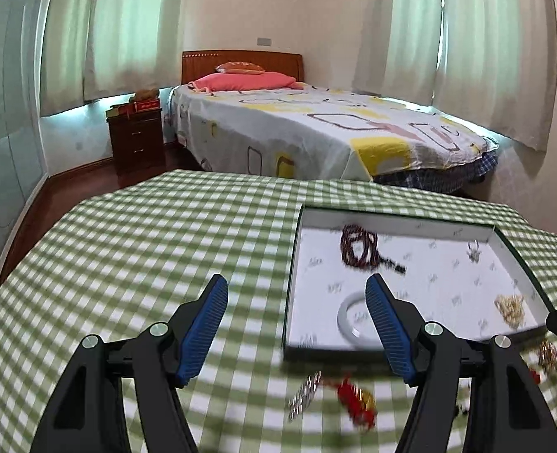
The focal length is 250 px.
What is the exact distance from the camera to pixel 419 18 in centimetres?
116.1

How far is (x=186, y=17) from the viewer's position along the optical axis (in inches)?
64.64

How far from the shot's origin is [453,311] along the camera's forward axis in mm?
224

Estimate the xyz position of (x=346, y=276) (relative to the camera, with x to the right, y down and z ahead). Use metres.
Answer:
(0.077, 0.057, 0.279)

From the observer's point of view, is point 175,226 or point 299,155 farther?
point 299,155

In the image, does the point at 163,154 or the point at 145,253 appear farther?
the point at 163,154

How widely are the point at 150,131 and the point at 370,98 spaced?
178.4cm

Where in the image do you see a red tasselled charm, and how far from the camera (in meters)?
(357, 400), 0.152 meters

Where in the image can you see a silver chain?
(303, 397)

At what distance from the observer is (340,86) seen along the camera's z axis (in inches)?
86.28

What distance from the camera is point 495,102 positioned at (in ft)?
3.254

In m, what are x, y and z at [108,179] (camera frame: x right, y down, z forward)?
(-1.389, -0.362, 1.700)

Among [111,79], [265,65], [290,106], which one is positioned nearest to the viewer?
[290,106]

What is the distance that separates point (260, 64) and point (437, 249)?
8.610ft

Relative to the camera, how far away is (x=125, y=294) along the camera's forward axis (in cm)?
24.1

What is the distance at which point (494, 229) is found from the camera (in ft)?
1.018

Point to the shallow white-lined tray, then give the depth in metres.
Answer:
[400, 219], 0.332 metres

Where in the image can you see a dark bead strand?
(357,245)

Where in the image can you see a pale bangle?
[348, 313]

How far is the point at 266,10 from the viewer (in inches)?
77.83

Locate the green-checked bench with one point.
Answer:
(132, 245)

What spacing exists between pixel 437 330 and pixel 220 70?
2.399 metres

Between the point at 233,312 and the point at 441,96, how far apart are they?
1.903 meters
